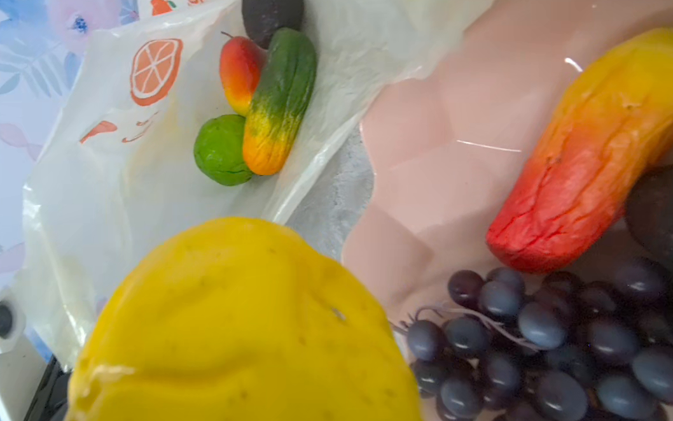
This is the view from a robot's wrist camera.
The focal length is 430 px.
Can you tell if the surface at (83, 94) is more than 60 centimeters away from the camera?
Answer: Nope
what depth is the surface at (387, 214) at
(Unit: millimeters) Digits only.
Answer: 289
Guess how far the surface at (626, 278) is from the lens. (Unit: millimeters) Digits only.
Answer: 220
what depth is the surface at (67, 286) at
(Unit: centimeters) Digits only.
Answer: 24.4
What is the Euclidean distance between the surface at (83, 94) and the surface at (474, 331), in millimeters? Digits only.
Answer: 257
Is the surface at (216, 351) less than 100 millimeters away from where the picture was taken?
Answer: Yep
